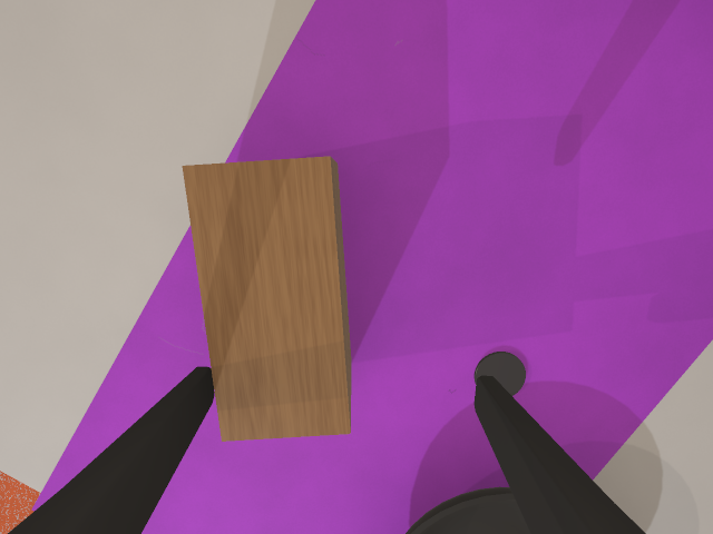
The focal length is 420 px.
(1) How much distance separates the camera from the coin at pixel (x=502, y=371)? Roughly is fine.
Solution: 19 cm, roughly.
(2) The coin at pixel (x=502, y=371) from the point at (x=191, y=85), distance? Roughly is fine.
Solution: About 18 cm.
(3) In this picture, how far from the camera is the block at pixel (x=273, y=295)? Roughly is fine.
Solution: Roughly 13 cm.
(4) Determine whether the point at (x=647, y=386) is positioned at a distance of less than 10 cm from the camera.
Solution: nope
